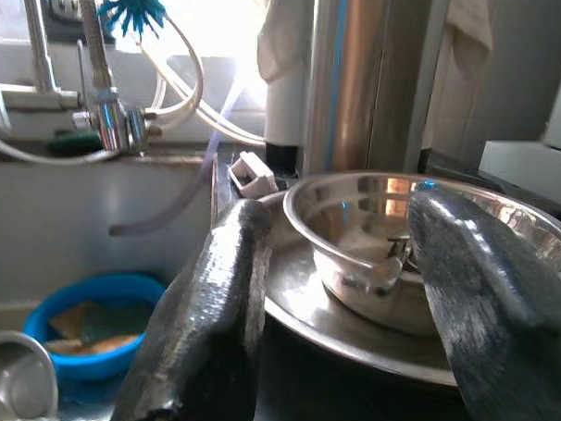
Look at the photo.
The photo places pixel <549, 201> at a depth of 39.8 centimetres.
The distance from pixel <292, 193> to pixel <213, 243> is 13.4 centimetres.
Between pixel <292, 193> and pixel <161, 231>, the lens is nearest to pixel <292, 193>.
